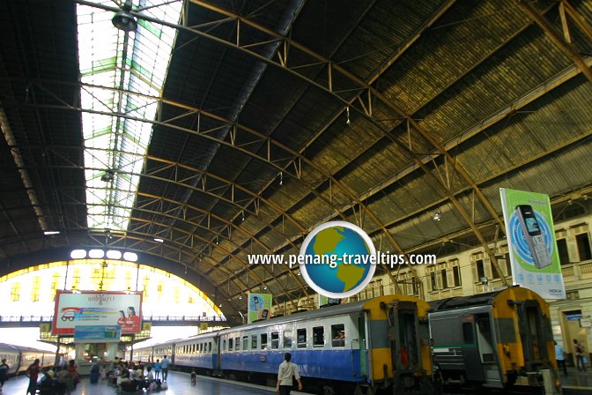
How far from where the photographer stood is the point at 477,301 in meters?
13.6

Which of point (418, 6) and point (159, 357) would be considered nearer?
point (418, 6)

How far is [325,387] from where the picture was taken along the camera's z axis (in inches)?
570

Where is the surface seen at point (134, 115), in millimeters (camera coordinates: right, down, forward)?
(-8863, -4475, 25841)

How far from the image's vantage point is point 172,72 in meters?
22.2

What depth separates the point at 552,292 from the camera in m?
13.2

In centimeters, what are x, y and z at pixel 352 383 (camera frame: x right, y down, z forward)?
(184, 594, 1360)

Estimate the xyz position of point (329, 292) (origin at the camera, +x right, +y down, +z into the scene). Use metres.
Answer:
(0.87, 2.41, 10.97)

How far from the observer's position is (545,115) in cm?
1773

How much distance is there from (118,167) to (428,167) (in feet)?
75.7

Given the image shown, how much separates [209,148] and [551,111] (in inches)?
800

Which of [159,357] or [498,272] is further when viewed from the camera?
[159,357]

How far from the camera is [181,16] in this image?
18.2 metres

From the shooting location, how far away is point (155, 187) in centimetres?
3752

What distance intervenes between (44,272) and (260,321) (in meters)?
42.6

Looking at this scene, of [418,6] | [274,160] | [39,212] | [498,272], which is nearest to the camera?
[418,6]

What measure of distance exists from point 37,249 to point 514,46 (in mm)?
52835

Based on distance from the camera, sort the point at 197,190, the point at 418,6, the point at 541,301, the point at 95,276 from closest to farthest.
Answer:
the point at 541,301 < the point at 418,6 < the point at 197,190 < the point at 95,276

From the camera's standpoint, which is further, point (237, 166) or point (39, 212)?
point (39, 212)

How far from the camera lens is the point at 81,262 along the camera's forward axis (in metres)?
54.0

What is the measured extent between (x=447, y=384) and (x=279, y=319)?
281 inches

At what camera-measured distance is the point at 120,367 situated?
27.0 meters

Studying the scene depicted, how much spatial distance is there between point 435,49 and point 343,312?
434 inches
